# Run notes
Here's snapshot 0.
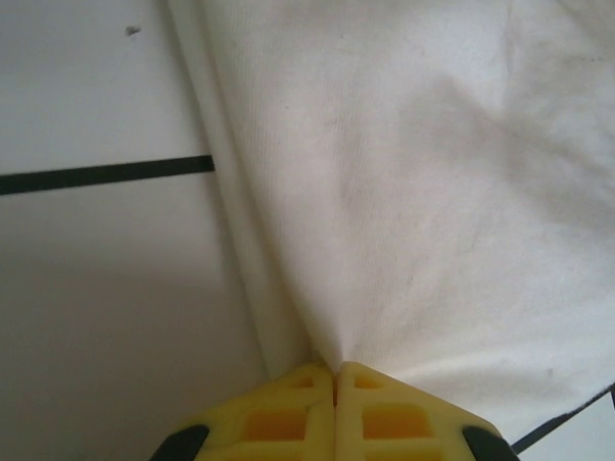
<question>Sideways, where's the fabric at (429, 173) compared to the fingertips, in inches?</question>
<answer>right by 1.2 inches</answer>
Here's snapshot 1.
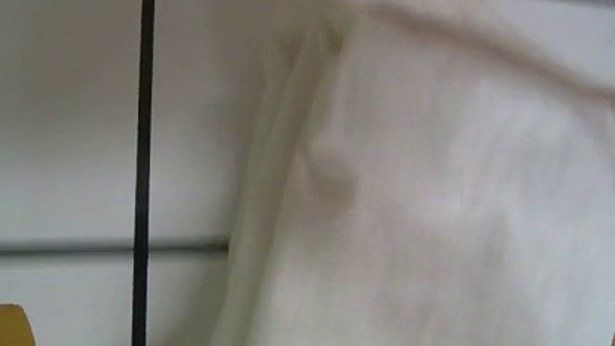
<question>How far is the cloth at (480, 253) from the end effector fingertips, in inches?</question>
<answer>about 3.4 inches</answer>
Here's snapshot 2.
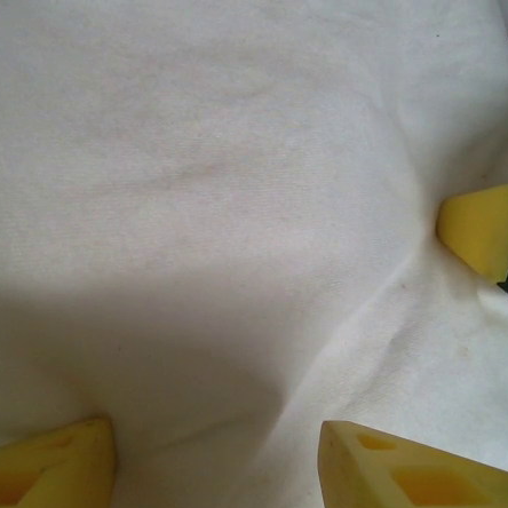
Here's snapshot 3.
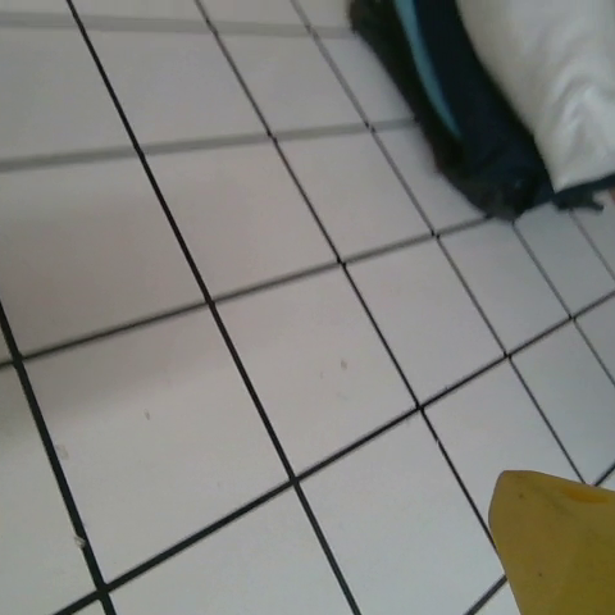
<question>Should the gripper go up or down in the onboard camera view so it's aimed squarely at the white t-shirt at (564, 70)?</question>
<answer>up</answer>
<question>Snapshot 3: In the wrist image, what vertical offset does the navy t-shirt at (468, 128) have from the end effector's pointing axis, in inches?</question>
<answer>up by 1.1 inches</answer>
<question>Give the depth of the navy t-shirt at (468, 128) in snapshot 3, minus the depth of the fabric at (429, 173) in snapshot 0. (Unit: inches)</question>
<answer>10.1 inches</answer>
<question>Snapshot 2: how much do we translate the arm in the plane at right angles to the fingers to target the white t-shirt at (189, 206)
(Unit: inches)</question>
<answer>left by 0.3 inches; up by 1.5 inches</answer>
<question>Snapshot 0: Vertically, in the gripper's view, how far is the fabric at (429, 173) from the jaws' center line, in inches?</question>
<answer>up by 1.4 inches</answer>
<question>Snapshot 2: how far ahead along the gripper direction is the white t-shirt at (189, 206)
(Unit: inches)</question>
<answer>about 1.5 inches</answer>
